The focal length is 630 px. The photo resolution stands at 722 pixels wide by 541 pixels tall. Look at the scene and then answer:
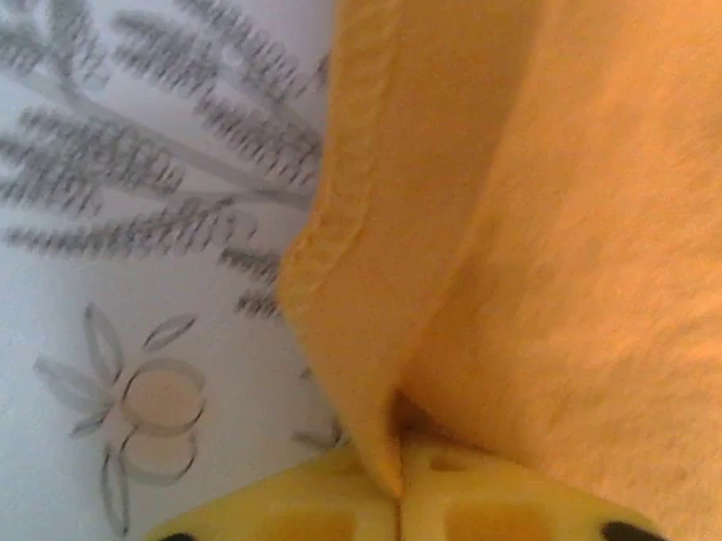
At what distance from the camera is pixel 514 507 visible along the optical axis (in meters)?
0.073

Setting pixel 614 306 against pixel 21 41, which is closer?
pixel 21 41

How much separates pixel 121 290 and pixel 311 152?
0.030m

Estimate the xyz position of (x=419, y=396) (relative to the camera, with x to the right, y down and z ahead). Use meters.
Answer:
(0.008, 0.018, 0.088)

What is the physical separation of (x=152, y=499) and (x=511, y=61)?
3.02 inches

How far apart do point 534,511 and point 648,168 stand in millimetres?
51

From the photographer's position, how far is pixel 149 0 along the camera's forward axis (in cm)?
7.3

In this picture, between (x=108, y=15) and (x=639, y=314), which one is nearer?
(x=108, y=15)

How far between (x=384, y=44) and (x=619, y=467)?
0.073 meters

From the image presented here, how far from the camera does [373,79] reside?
0.257ft

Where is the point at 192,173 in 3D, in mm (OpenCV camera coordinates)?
(-21, -12, 79)

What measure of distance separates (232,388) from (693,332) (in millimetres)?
70

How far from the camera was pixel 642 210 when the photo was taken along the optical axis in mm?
90

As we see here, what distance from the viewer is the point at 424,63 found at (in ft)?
0.256

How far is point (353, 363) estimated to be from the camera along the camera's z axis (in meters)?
0.084

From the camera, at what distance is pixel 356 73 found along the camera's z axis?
0.257 ft

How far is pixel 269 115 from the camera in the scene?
7.9 cm

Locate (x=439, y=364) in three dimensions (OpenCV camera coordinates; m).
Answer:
(0.011, 0.013, 0.088)

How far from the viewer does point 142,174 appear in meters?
0.078

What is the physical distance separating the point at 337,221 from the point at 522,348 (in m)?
0.033
